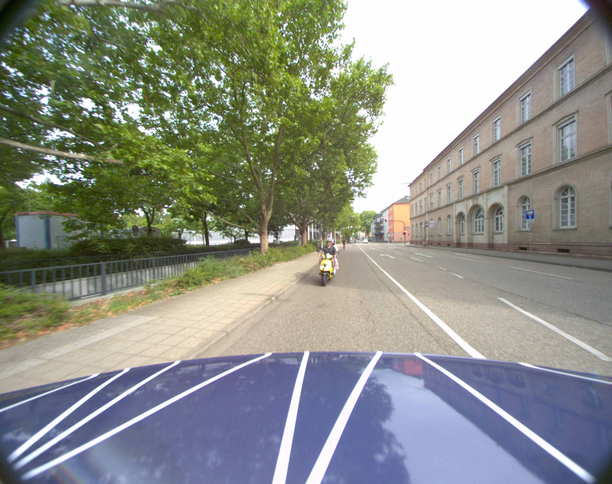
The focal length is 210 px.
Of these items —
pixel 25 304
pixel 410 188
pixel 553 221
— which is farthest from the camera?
pixel 410 188

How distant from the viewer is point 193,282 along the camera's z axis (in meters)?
6.62

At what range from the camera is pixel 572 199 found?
13.7 meters

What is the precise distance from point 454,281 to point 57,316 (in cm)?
1065

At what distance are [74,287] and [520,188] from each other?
93.0ft

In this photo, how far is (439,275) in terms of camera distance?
9.22m

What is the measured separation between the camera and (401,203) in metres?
65.8

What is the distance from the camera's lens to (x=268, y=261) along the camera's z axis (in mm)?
12820

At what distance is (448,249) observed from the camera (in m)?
25.7

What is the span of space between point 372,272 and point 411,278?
2175 mm

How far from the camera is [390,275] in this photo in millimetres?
9832

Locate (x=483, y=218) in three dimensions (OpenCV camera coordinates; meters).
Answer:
(18.86, -2.74, 23.04)

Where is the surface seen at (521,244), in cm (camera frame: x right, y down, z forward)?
(1703, -1, 1709)

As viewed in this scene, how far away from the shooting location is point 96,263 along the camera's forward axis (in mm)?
11086

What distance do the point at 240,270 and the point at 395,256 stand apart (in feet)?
46.1

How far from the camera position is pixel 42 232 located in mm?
12795

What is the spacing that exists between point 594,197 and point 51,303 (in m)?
22.4

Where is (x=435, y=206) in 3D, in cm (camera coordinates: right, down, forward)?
(2064, -612, 3452)

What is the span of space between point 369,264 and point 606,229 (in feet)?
40.5

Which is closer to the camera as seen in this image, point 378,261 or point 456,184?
point 378,261

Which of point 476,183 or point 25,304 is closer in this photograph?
point 25,304

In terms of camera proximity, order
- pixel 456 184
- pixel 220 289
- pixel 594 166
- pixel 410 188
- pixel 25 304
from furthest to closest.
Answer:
pixel 410 188 > pixel 456 184 > pixel 594 166 > pixel 220 289 > pixel 25 304

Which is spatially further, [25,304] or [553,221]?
[553,221]
